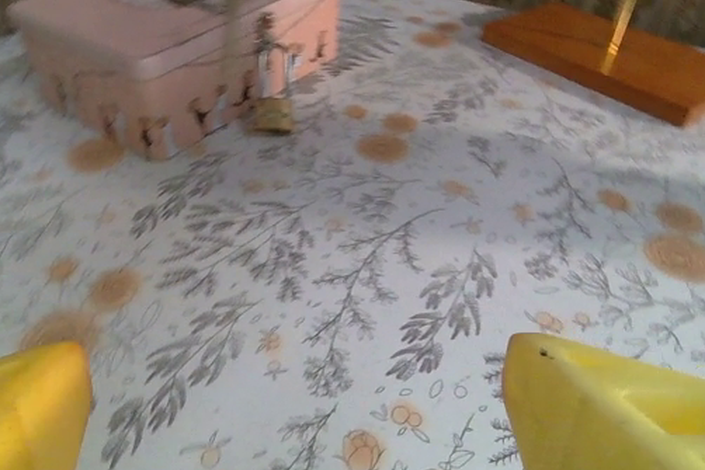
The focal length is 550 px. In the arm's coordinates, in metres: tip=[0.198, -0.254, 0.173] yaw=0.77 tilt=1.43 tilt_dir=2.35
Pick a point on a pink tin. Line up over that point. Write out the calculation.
Pink tin: at (122, 45)
Spot straight below the gripper: below the image
Offset right in the image: about -0.118 m
Offset up in the image: about 0.302 m
Image right, in the arm's axes = (cos(yaw), sin(yaw)) = (cos(0.77), sin(0.77)) = (0.718, 0.696)
Image up, in the arm's axes = (-sin(yaw), cos(yaw)) = (-0.696, 0.718)
Move = offset right * image right + offset up * image up = -0.118 * (0.718, 0.696) + 0.302 * (-0.696, 0.718) = (-0.295, 0.135) m
Target = tip + move = (0.198, -0.254) + (-0.295, 0.135) = (-0.097, -0.119) m
Length of the move = sqrt((-0.295)^2 + 0.135^2) = 0.324 m
Lined up before moving (within 0.02 m)? 0.324 >= 0.02, so no
